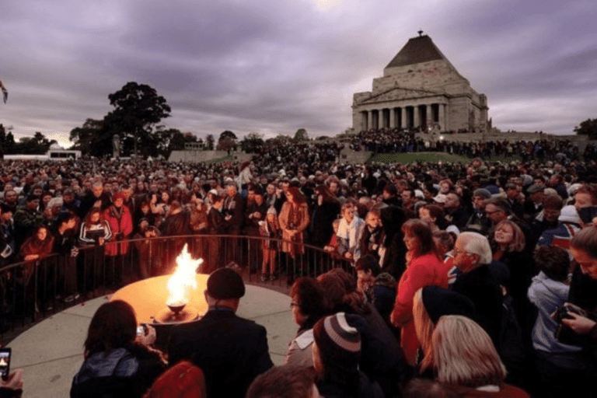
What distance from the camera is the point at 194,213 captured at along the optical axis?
8406 millimetres

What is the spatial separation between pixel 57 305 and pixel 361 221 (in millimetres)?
5965

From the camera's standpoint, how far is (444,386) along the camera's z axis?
159 cm

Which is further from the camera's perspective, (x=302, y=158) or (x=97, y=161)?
(x=97, y=161)

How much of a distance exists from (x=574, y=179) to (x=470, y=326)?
1351 cm

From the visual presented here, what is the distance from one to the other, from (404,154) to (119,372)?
119 feet

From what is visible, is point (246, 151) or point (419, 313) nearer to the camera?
point (419, 313)

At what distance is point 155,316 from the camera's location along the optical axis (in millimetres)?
4633

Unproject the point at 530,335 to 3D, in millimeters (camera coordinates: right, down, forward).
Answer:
(2796, 1644, 4336)

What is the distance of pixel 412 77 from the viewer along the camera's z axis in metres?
79.4

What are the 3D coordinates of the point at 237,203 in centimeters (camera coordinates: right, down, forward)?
(-151, 11, 888)

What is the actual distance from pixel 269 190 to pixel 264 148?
3410 cm

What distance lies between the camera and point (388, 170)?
20609 millimetres

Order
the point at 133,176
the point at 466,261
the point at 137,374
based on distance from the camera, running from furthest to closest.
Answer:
the point at 133,176 > the point at 466,261 > the point at 137,374

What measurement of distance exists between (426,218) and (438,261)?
2418 mm

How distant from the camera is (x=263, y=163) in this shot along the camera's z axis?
3375cm

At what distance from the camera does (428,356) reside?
7.70ft

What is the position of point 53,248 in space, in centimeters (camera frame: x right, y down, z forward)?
(-455, 92, 668)

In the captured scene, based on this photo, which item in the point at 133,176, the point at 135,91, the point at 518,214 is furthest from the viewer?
the point at 135,91

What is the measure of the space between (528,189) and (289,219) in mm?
6302

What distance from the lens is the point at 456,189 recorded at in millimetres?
9141

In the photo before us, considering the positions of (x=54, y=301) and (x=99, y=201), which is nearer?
(x=54, y=301)

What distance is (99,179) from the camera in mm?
9852
